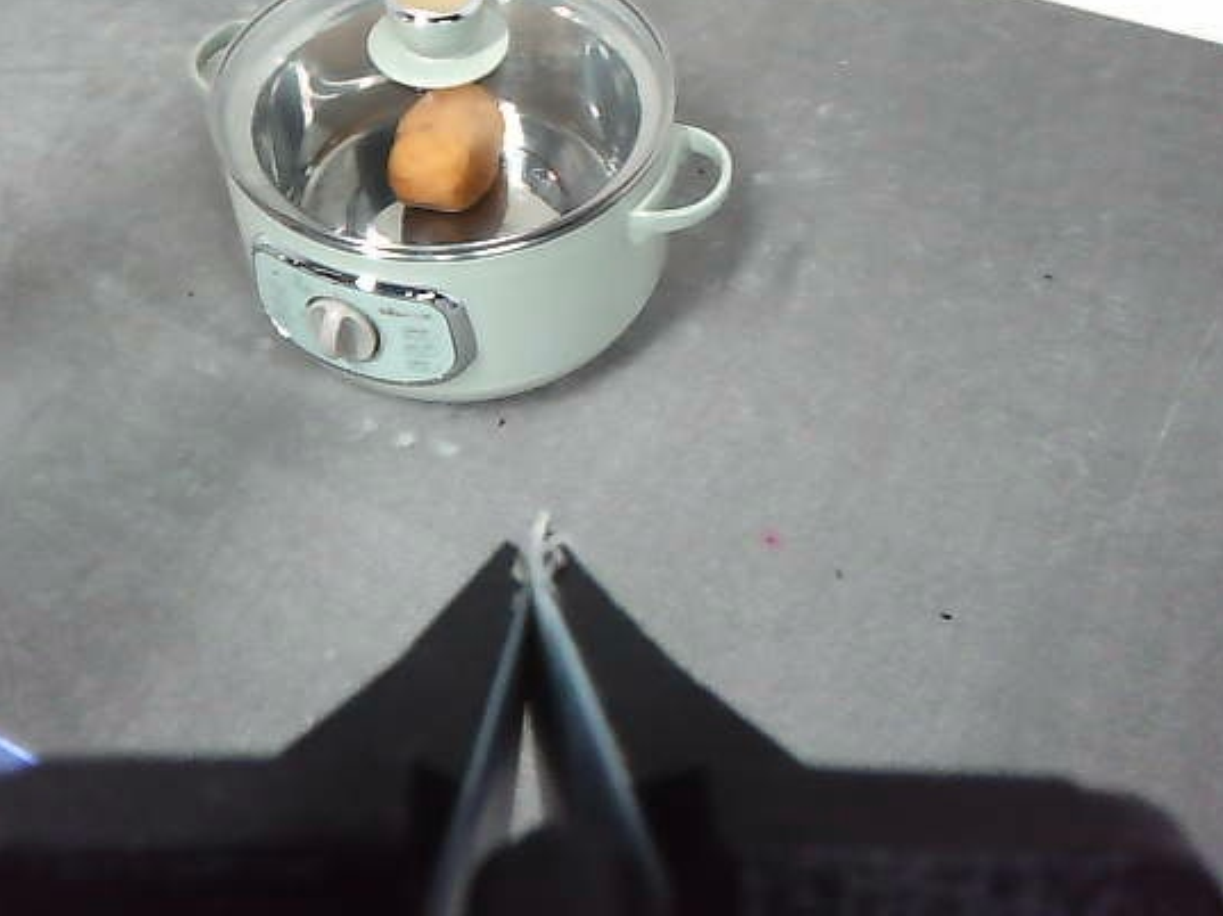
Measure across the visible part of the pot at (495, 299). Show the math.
Real span ≈ 23.0 cm
Opposite edges: (243, 234), (673, 107)
Span in pixels = √((673 − 243)² + (234 − 107)²) = 448 px
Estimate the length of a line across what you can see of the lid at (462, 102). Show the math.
Real span ≈ 24.2 cm
Opposite edges: (212, 102), (672, 102)
Span in pixels = 672 − 212 = 460 px
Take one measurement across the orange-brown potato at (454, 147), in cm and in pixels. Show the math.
Real span ≈ 6.0 cm
Opposite edges: (394, 138), (500, 154)
Span in pixels = √((500 − 394)² + (154 − 138)²) = 107 px
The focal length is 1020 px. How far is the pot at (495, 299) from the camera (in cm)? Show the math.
Distance from the camera = focal length × real span ÷ span in pixels = 1020 × 23.0 ÷ 448 = 52.4 cm
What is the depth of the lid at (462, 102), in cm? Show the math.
Distance from the camera = focal length × real span ÷ span in pixels = 1020 × 24.2 ÷ 460 = 53.7 cm
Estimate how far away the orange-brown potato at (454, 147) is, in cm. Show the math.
Distance from the camera = focal length × real span ÷ span in pixels = 1020 × 6.0 ÷ 107 = 57.2 cm
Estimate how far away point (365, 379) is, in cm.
55.2
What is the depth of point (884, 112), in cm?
71.4
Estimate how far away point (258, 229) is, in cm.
51.9
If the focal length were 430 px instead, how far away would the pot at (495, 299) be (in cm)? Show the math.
Distance from the camera = focal length × real span ÷ span in pixels = 430 × 23.0 ÷ 448 = 22.1 cm
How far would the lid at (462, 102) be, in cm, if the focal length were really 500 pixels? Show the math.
Distance from the camera = focal length × real span ÷ span in pixels = 500 × 24.2 ÷ 460 = 26.3 cm
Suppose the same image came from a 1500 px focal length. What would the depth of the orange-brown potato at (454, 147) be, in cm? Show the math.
Distance from the camera = focal length × real span ÷ span in pixels = 1500 × 6.0 ÷ 107 = 84.1 cm
